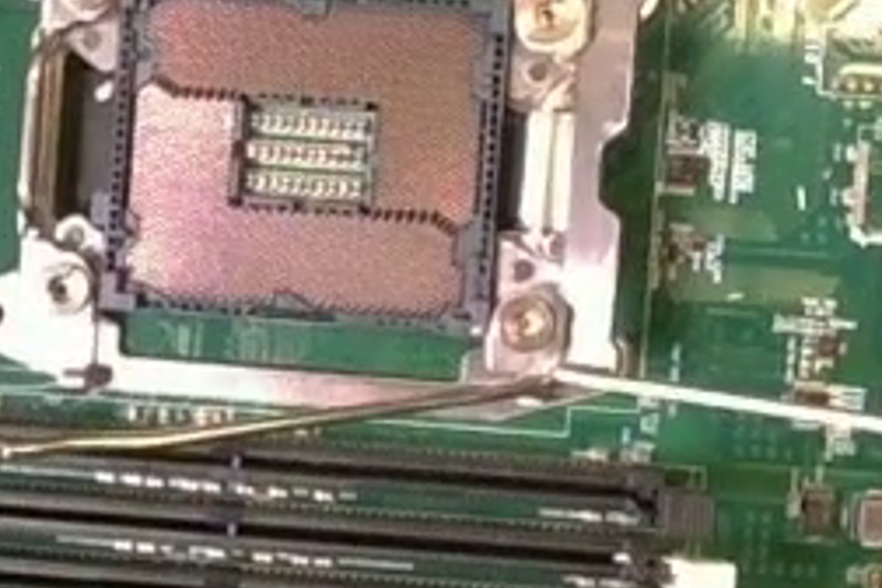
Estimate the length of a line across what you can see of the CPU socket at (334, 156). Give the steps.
Actual span ≈ 8.5 cm
Opposite edges: (26, 136), (596, 173)
Span in pixels = √((596 - 26)² + (173 - 136)²) = 571 px
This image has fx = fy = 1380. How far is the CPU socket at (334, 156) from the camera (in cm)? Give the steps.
Distance from the camera = focal length · actual span / span in pixels = 1380 · 8.5 / 571 = 20.5 cm
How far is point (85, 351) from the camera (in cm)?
21.3
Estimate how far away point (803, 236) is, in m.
0.21
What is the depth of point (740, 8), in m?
0.21
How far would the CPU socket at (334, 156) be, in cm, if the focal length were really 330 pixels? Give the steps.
Distance from the camera = focal length · actual span / span in pixels = 330 · 8.5 / 571 = 4.9 cm
